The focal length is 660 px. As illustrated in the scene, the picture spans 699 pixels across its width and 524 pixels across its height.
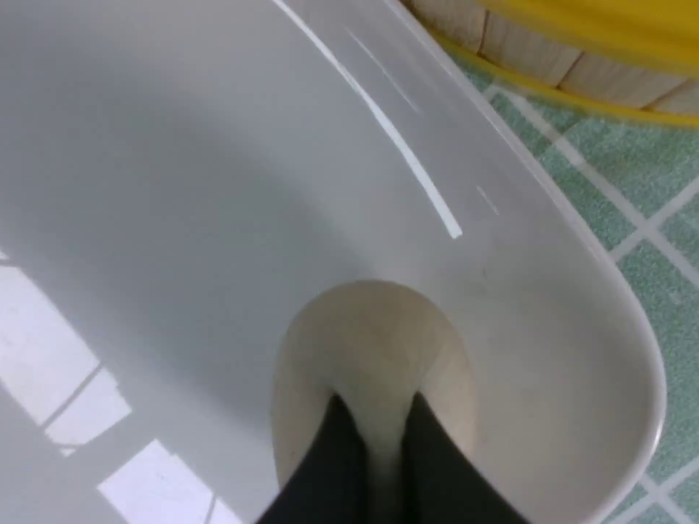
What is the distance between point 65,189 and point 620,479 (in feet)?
0.532

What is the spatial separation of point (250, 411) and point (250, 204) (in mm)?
55

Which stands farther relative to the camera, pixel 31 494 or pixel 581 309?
pixel 31 494

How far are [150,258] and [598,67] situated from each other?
0.391 ft

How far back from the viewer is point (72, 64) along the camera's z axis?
7.05 inches

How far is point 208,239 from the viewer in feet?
0.573

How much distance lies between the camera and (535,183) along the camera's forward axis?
5.68 inches

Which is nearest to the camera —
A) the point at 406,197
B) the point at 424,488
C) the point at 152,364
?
the point at 424,488

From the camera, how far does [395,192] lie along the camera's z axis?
159 mm

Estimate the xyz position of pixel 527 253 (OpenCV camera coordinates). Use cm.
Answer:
(3.8, -0.2, 14.2)

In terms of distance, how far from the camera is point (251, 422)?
6.87 inches

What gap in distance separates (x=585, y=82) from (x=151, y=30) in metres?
0.110

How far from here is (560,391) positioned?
0.490 feet

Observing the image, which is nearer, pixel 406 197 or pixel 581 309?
pixel 581 309

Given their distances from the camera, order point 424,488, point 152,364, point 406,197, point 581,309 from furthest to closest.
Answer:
point 152,364 > point 406,197 > point 581,309 > point 424,488

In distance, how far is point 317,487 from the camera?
0.083 meters

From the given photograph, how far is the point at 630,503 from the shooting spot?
16.2 cm

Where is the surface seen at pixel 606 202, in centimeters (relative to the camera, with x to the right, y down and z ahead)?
(6.2, -1.4, 16.1)

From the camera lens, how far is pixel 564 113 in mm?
162

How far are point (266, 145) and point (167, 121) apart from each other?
0.092 feet

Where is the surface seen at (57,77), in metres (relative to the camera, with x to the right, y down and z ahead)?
(-0.079, -0.050, 0.180)

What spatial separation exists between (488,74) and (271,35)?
54mm

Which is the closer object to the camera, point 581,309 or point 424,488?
point 424,488
